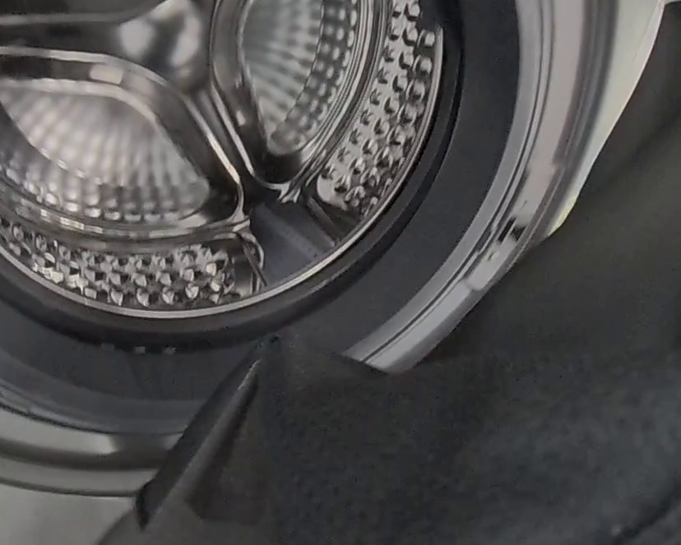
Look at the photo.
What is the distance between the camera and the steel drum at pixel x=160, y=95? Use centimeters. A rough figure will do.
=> 38 cm
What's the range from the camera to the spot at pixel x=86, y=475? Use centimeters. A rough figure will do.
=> 24 cm
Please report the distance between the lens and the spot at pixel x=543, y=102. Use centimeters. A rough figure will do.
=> 23 cm
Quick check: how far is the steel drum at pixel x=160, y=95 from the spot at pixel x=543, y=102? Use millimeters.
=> 347 mm
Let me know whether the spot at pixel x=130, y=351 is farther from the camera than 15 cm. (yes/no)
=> yes
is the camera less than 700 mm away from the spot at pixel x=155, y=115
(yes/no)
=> yes
